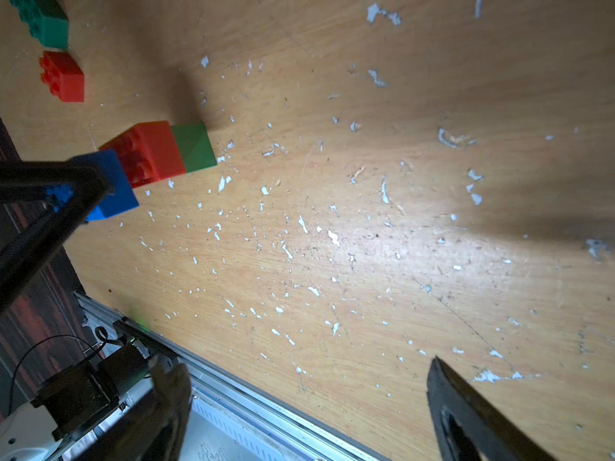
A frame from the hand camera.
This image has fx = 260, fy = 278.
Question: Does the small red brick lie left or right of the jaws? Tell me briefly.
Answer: Left, judging by the image.

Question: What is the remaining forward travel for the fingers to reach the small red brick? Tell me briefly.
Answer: Close to 22.5 centimetres.

